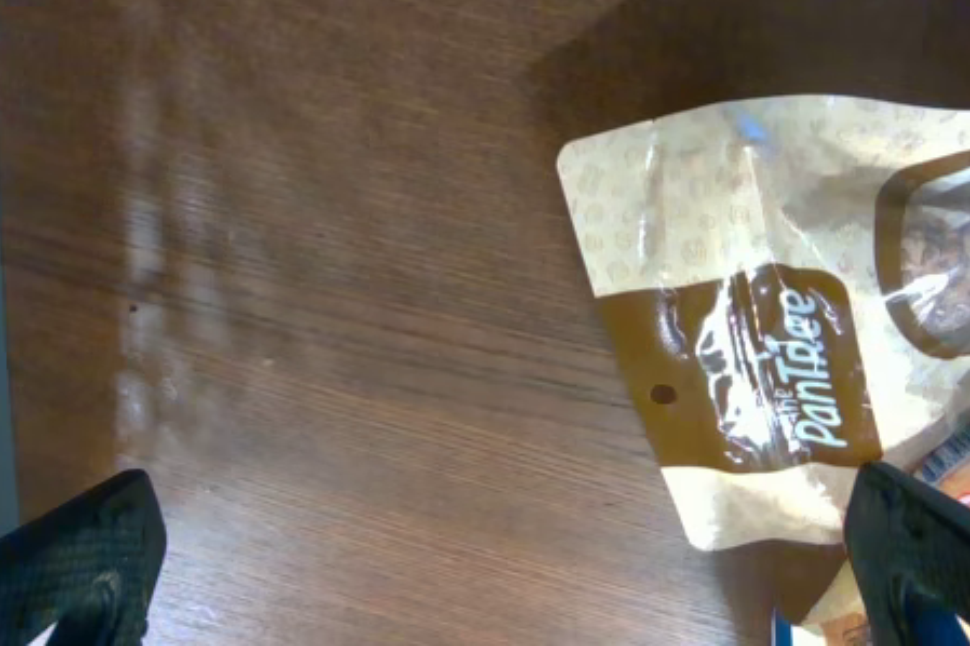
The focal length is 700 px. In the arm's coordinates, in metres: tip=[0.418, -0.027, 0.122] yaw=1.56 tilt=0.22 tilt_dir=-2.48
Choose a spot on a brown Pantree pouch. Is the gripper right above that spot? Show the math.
Brown Pantree pouch: at (856, 253)
Spot straight below the gripper: (566, 251)
Gap right in the image ≈ 0.074 m
Gap up in the image ≈ 0.013 m
Image right, in the arm's axes = (cos(yaw), sin(yaw)) = (cos(1.56), sin(1.56)) = (0.011, 1.000)
Image up, in the arm's axes = (-sin(yaw), cos(yaw)) = (-1.000, 0.011)
Move = gap right · image right + gap up · image up = 0.074 · (0.011, 1.000) + 0.013 · (-1.000, 0.011) = (-0.012, 0.074) m
Goal = tip + move = (0.418, -0.027) + (-0.012, 0.074) = (0.406, 0.047) m
Distance to move = √((-0.012)² + 0.074²) = 0.075 m
Lined up (within 0.02 m)? 0.075 ≥ 0.02, so no
